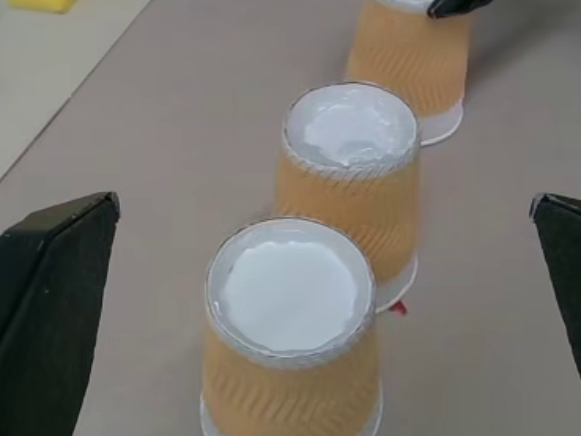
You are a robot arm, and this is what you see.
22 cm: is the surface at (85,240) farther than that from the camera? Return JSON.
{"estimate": false}

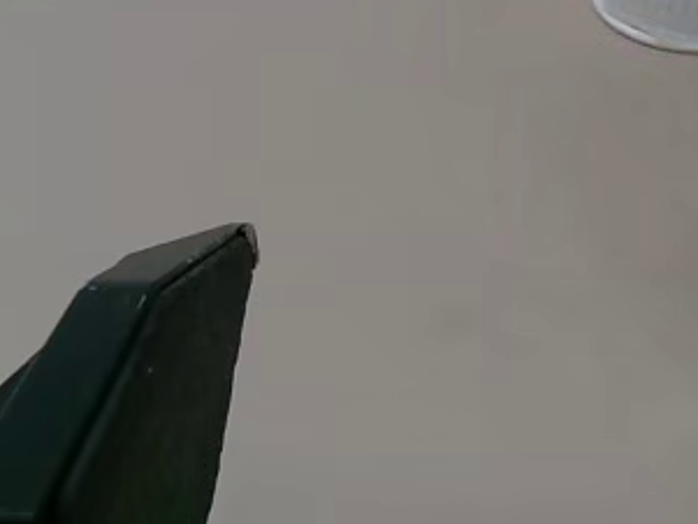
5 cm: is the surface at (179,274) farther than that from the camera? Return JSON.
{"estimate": true}

